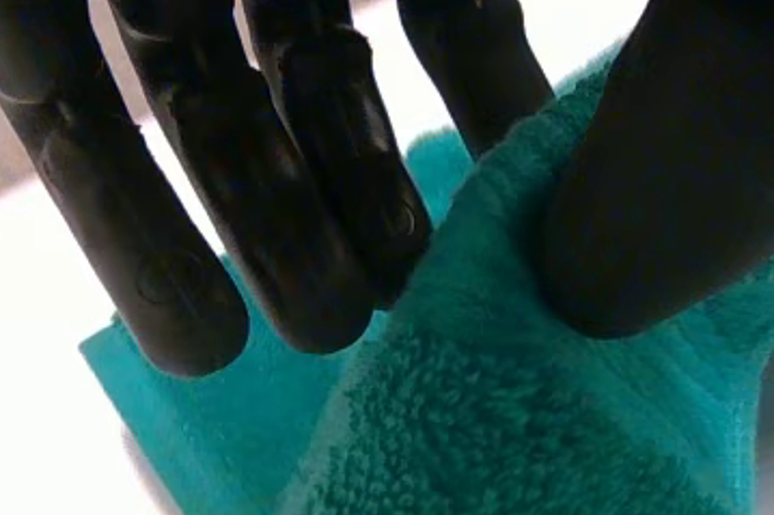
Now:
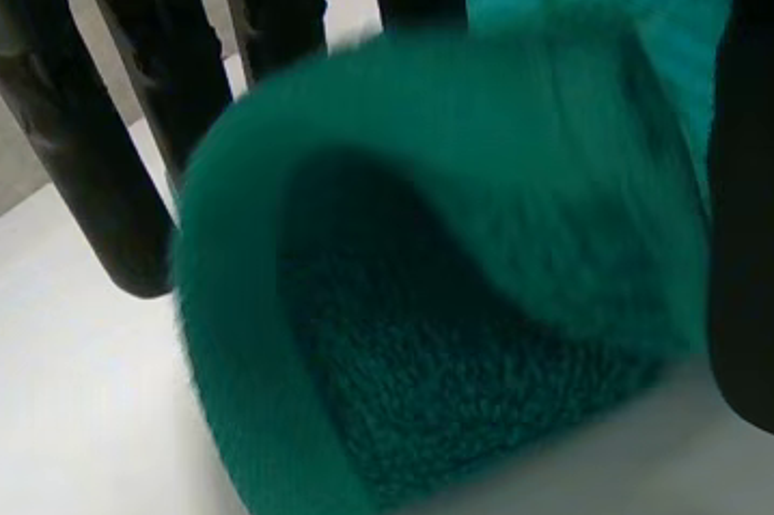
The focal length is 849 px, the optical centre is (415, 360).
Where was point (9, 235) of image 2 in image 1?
out of view
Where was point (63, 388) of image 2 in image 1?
out of view
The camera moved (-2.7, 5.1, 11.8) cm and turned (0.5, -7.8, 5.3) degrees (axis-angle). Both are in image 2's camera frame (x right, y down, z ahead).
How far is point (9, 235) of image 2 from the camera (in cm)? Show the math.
Same point in image 1: out of view, so can't triangulate
Depth by eye ≈ 51.6 cm
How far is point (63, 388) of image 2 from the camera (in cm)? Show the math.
Same point in image 1: out of view, so can't triangulate
Depth by eye ≈ 27.9 cm
